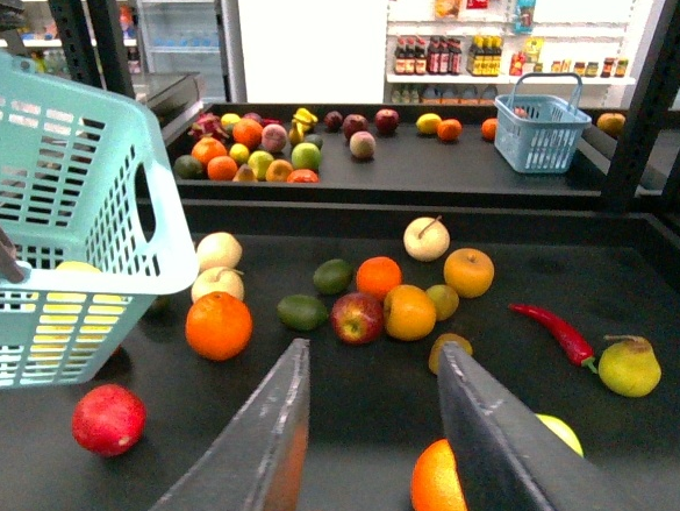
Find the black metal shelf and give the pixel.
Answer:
[367, 435]

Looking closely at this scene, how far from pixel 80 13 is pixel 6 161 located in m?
0.487

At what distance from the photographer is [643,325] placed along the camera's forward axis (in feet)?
2.490

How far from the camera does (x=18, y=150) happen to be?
471mm

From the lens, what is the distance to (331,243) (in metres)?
0.971

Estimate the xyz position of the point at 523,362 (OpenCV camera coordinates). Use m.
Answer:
(0.271, 0.158, 0.684)

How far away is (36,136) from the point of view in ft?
1.547

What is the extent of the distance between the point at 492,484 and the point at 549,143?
139.2 cm

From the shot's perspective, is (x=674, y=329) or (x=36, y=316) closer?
(x=36, y=316)

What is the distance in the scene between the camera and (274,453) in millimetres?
68

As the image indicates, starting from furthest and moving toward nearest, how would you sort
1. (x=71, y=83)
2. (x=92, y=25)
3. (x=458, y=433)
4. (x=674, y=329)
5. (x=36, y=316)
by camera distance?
(x=92, y=25) > (x=674, y=329) > (x=71, y=83) > (x=36, y=316) > (x=458, y=433)

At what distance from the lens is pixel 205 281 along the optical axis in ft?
2.448

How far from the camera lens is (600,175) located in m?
1.187

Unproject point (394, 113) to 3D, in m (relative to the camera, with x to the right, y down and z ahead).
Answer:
(0.194, -0.505, 1.646)

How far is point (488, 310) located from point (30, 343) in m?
0.658

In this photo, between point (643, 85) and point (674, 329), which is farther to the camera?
point (643, 85)

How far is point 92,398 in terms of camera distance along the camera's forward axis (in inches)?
20.96

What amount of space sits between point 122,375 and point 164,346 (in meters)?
0.073
